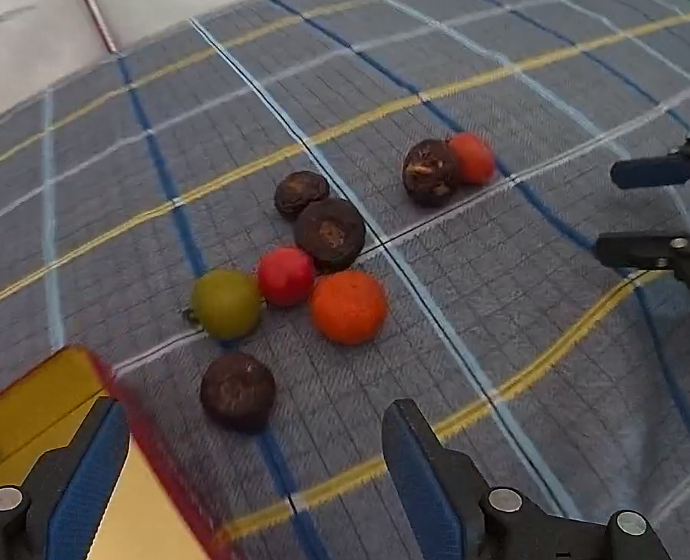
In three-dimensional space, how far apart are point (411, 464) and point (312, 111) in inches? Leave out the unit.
12.6
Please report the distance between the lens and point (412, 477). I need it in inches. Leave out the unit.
3.8
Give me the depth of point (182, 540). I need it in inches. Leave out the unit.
7.3
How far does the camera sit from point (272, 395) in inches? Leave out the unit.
8.4
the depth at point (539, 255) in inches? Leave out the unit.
10.3
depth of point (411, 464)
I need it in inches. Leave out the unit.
3.8
